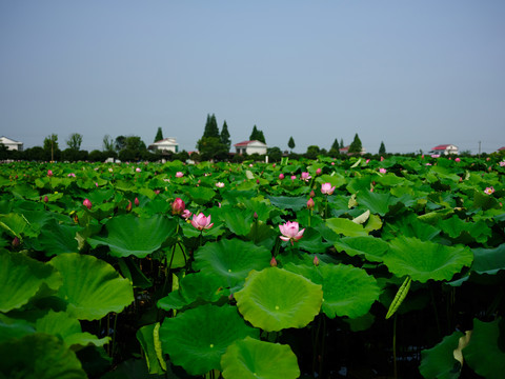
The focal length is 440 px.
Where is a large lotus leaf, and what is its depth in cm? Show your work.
Position in the image: (202, 336)
Edge pixels: (163, 350), (244, 322)
Size in pixels = √((244 - 163)² + (350 - 322)²) = 86 px
Physical size ≈ 41.1 cm
Depth = focal length · physical size / size in pixels = 440 · 41.1 / 86 = 210.3 cm
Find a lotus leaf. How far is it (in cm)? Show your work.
Position in the image: (426, 259)
Edge pixels: (384, 257), (471, 261)
Size in pixels = √((471 - 384)² + (261 - 257)²) = 87 px
Physical size ≈ 52.7 cm
Depth = focal length · physical size / size in pixels = 440 · 52.7 / 87 = 266.5 cm
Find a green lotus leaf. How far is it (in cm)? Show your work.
Position in the image: (342, 287)
Edge pixels: (287, 264), (372, 302)
Size in pixels = √((372 - 287)² + (302 - 264)²) = 93 px
Physical size ≈ 51.7 cm
Depth = focal length · physical size / size in pixels = 440 · 51.7 / 93 = 244.6 cm
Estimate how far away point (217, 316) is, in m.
2.13
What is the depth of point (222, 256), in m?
2.81
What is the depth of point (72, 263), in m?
2.25
